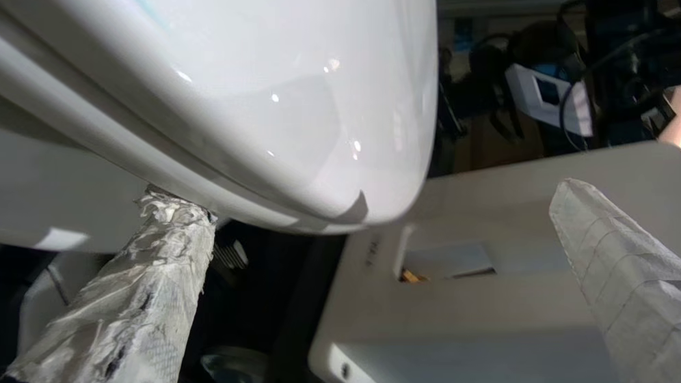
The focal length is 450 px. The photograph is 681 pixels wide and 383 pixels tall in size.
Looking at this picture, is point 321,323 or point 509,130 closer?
point 321,323

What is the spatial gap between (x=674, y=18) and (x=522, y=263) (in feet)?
1.179

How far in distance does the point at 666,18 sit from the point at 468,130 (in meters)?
0.250

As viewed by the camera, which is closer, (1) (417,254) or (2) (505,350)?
(2) (505,350)

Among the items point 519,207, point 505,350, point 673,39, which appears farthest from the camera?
point 673,39

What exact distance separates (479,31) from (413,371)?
3.959ft

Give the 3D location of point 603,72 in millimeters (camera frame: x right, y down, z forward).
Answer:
(318, -143, 536)

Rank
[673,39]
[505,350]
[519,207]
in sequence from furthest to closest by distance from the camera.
[673,39]
[519,207]
[505,350]

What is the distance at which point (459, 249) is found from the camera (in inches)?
14.65

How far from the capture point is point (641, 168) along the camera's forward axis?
0.289 meters

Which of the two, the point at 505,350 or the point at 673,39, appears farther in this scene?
the point at 673,39

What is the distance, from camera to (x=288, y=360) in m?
0.316

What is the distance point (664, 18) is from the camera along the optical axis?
494 millimetres

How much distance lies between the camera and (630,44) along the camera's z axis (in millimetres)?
502

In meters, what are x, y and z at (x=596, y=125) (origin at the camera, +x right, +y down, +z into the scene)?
(0.337, -0.087, 0.579)

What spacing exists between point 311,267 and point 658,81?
470 millimetres

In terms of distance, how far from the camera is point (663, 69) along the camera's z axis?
0.513m

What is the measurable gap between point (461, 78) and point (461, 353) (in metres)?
0.410

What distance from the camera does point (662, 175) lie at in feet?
0.909

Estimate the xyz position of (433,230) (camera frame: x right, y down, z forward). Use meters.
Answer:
(0.078, 0.033, 0.366)

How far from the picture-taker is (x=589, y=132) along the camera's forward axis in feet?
1.906

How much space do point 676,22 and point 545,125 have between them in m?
0.169

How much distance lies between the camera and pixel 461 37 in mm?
1336
